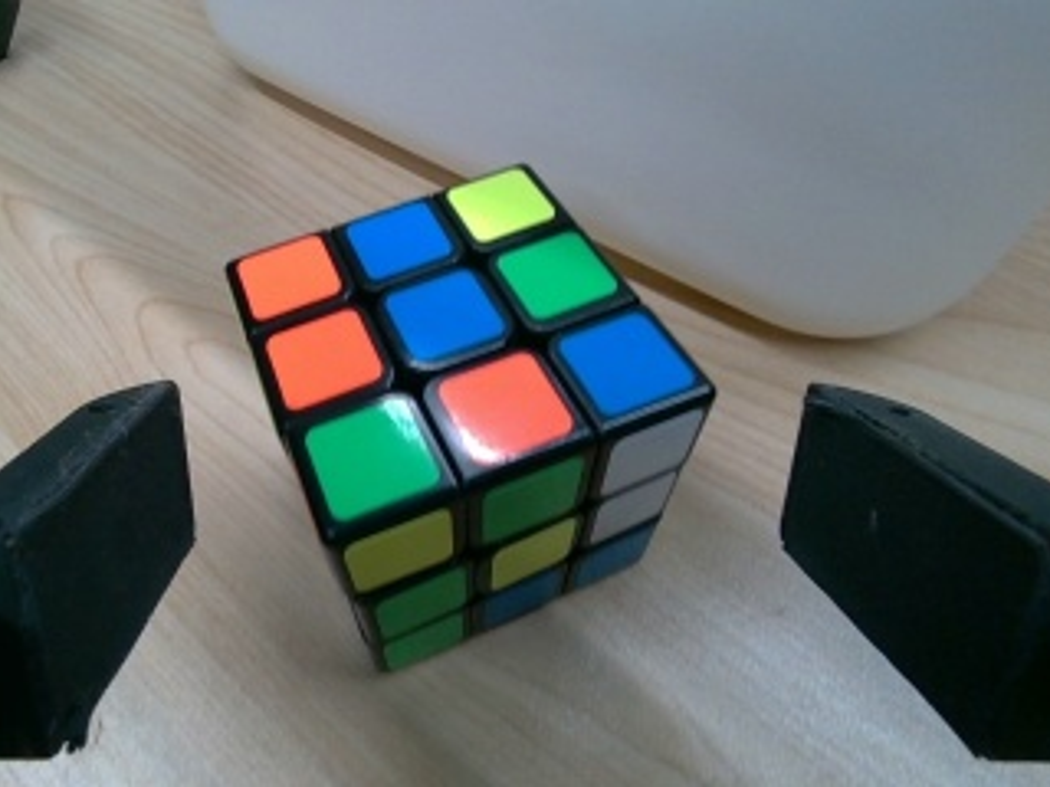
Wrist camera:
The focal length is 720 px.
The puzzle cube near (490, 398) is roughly 5.4 centimetres across.
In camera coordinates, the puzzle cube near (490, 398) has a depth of 9.6 centimetres.
